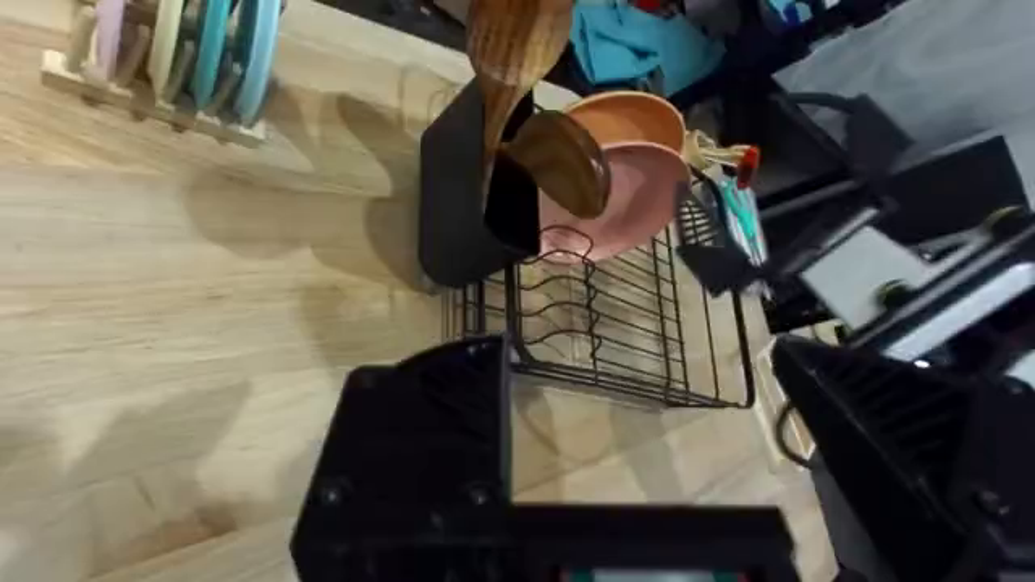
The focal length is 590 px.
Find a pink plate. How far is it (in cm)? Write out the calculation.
Location: (649, 168)
Endpoints: (542, 254), (679, 155)
Size in the image = √((679 − 542)² + (254 − 155)²) = 169 px
Physical size ≈ 17.2 cm
Distance = focal length × physical size ÷ size in the image = 590 × 17.2 ÷ 169 = 60.0 cm
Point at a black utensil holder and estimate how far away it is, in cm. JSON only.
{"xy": [473, 240], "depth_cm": 40.8}
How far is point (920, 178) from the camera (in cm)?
209.4
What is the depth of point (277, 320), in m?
0.407
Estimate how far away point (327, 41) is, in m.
0.502
